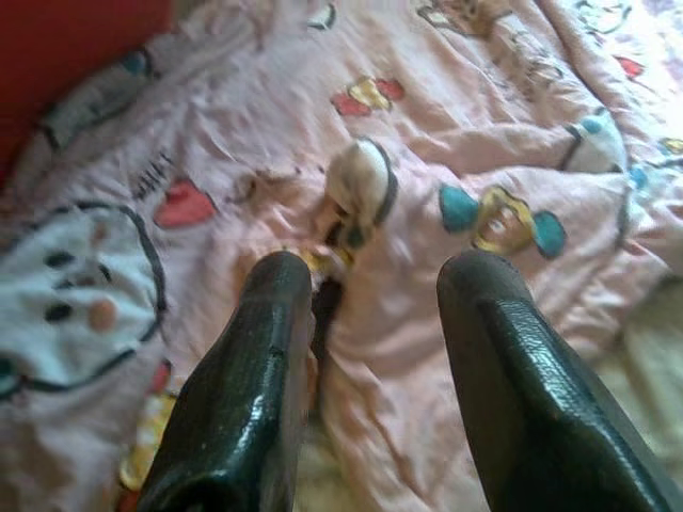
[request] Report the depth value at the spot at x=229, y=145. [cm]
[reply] The spot at x=229, y=145 sits about 50.0 cm away.
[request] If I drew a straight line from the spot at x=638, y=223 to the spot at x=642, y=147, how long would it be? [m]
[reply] About 0.167 m.
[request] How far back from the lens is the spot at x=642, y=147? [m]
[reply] Around 0.503 m.
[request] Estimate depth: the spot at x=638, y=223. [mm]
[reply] Roughly 394 mm from the viewpoint.
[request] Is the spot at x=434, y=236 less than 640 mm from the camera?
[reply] Yes.
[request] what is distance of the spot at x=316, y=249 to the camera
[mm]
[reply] 329 mm.
